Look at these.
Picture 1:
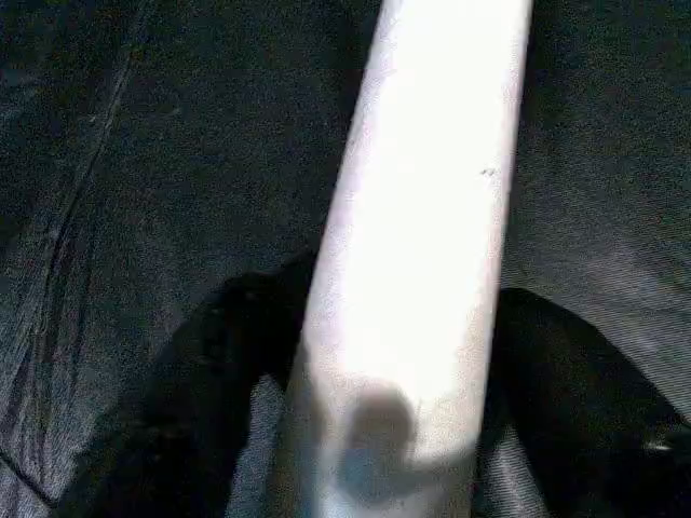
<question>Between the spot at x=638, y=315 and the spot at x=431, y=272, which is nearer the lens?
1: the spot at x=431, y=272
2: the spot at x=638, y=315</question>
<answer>1</answer>
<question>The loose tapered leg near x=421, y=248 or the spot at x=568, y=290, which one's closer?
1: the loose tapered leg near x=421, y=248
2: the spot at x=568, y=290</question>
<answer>1</answer>
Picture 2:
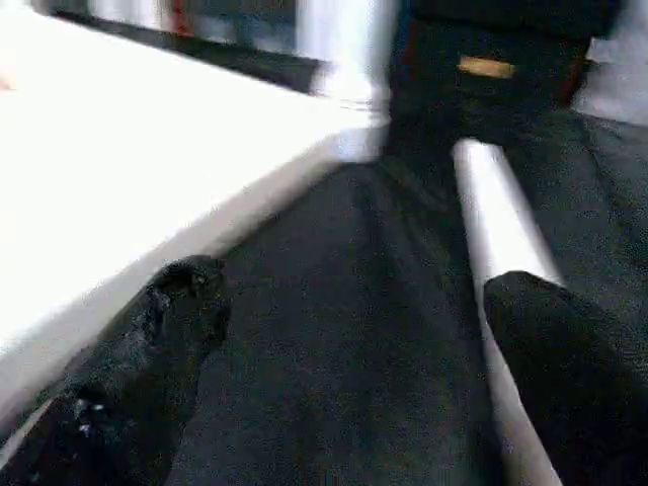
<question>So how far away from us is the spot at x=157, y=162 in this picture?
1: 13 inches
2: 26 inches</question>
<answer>1</answer>
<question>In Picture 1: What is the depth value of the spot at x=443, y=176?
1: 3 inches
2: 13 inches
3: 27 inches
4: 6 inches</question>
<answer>1</answer>
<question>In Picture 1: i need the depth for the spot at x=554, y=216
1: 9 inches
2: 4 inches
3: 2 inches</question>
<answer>2</answer>
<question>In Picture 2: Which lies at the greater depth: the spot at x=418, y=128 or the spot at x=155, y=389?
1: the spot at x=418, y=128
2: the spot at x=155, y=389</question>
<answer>1</answer>
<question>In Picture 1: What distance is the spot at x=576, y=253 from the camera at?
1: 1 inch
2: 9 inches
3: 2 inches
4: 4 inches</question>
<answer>4</answer>
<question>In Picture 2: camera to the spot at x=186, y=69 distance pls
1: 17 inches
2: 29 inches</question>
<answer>1</answer>
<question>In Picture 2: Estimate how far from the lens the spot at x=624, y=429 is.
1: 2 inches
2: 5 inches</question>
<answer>1</answer>
